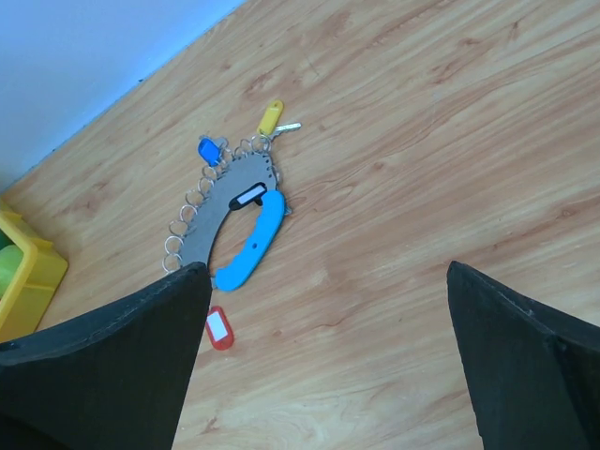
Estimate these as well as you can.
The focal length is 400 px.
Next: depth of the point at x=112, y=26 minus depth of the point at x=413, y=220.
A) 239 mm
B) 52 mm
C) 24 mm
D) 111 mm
A)
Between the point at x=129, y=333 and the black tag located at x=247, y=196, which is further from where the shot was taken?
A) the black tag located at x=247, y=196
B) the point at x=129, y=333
A)
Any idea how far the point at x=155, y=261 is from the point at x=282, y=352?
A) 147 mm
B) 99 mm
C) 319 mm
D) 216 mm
D)
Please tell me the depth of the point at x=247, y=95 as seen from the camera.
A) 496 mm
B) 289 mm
A)
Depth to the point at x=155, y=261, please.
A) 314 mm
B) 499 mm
B)
